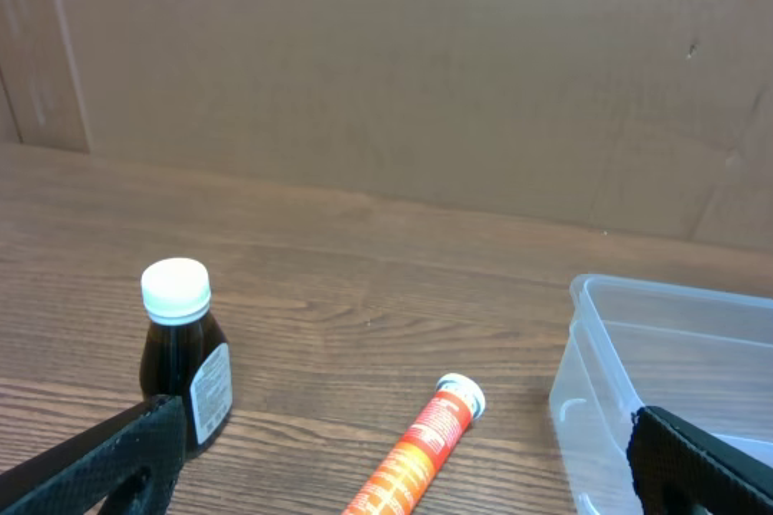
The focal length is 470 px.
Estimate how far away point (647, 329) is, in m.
0.300
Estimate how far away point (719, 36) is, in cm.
50.4
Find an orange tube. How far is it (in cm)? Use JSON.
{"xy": [393, 491], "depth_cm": 22.8}
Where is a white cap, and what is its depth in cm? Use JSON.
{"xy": [177, 280], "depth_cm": 21.6}
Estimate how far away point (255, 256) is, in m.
0.451
